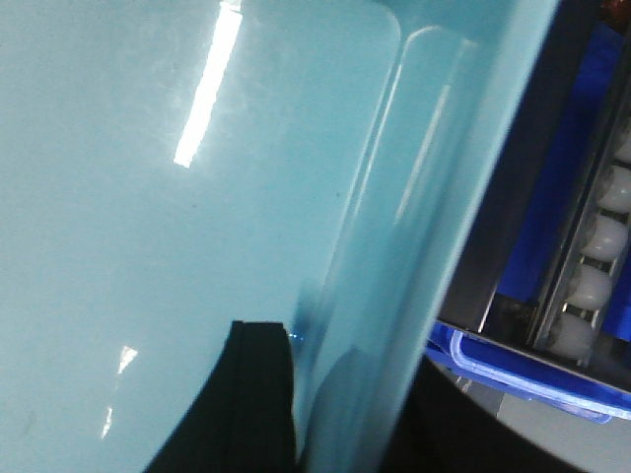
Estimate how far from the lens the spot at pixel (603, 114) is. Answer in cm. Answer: 33.7 cm
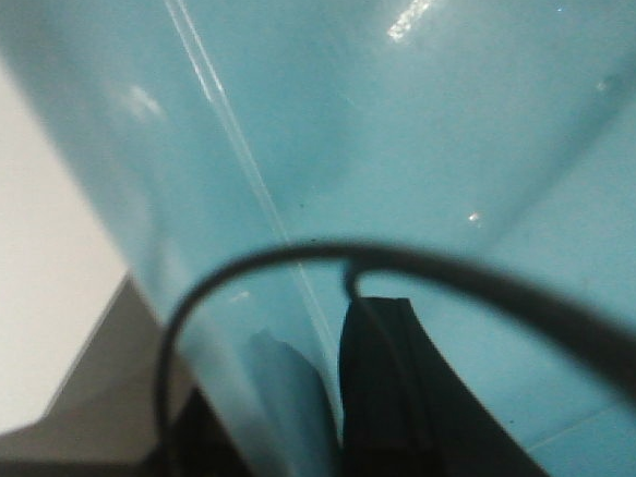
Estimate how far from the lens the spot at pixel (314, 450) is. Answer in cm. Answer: 7.8 cm
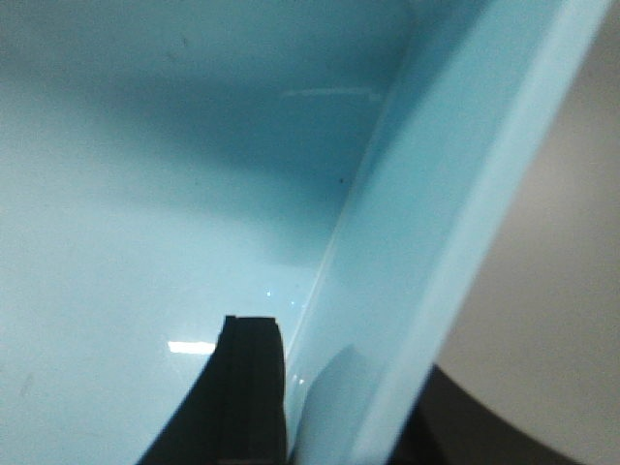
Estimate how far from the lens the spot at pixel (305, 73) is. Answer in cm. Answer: 16.5 cm
